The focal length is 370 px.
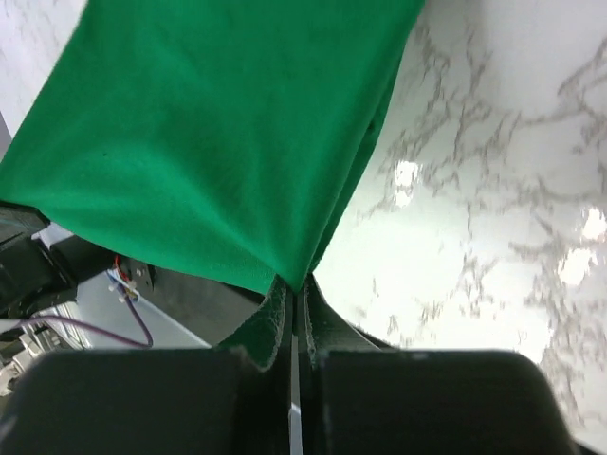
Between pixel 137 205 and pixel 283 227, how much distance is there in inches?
3.42

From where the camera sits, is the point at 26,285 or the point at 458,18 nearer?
the point at 458,18

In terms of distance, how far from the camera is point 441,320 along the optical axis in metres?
0.240

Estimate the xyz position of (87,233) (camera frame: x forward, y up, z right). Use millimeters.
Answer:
(205, -3, -119)

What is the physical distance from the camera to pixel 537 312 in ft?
0.654

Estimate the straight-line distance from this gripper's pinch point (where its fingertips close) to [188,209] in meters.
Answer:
0.068

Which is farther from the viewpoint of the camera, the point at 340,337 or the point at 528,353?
the point at 528,353

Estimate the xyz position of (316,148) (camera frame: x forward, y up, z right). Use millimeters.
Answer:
(163, 35, 6)

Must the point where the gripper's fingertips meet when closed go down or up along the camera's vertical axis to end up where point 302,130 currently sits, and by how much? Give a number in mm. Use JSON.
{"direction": "up", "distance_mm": 66}

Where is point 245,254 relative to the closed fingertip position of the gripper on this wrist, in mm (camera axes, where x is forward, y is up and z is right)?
(14, 9, -23)

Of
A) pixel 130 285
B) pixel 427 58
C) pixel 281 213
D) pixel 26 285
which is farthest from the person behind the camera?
pixel 130 285

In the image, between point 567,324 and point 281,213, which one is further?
point 567,324

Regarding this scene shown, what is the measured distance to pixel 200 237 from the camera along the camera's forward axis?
17.4cm

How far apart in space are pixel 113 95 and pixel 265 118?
0.337ft

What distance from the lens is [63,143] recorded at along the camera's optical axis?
0.708ft

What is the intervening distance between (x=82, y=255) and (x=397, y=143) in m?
0.422

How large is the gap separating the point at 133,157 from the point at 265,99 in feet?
0.248

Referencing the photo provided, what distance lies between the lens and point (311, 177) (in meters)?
0.157

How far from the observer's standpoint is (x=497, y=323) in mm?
217

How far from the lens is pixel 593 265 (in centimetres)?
17.3

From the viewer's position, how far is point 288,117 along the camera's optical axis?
175 millimetres

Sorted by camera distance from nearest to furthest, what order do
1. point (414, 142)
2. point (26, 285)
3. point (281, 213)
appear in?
point (281, 213), point (414, 142), point (26, 285)

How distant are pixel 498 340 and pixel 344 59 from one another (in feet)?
0.600

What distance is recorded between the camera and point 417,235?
0.734ft

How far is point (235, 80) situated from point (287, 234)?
0.307 feet

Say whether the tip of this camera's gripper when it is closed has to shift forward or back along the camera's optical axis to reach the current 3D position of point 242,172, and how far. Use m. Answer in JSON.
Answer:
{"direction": "forward", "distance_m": 0.024}

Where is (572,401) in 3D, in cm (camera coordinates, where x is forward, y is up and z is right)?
(20.9, -9.9, 15.4)
